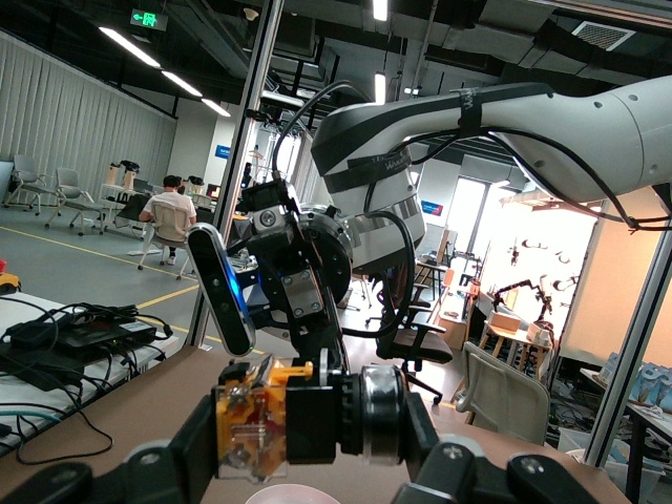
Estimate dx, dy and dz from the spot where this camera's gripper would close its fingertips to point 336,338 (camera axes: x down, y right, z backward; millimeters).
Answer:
(8, 8, -184)

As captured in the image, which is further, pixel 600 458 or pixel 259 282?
pixel 600 458

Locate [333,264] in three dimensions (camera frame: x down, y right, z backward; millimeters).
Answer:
(7, -5, -355)

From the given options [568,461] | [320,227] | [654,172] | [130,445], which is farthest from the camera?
[568,461]

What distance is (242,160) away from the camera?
112.9 centimetres

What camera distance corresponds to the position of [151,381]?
3.111 ft

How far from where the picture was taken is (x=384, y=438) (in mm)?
137

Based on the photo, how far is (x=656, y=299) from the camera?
1.103m

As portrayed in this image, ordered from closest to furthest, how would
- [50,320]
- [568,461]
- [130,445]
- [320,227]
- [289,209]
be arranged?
[289,209], [320,227], [130,445], [50,320], [568,461]

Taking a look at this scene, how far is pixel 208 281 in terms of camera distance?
12.29 inches

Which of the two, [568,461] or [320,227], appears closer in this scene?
[320,227]

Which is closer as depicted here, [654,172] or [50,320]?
[654,172]

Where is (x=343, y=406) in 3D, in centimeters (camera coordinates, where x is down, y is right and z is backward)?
(5.2, 0.2, -14.1)

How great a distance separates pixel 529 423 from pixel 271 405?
5.172 ft

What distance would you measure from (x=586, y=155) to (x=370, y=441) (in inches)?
14.17

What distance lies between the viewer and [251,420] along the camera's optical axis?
0.453 feet

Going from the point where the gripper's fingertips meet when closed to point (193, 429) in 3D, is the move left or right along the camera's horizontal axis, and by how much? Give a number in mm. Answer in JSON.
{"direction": "left", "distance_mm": 36}

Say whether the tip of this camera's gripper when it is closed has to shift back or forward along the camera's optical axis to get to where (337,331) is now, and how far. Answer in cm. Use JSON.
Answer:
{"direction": "forward", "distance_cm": 18.7}

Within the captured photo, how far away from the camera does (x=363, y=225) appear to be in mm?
390

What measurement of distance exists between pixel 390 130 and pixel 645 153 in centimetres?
23.9

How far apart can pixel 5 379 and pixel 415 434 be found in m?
0.986

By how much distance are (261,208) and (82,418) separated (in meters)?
0.692

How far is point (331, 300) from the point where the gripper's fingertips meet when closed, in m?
0.187

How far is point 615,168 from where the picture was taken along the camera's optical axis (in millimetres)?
380

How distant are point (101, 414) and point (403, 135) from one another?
0.780 metres

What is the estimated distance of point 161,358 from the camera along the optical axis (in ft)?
3.584

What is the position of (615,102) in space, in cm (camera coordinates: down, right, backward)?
(-14.4, 25.9, -37.8)
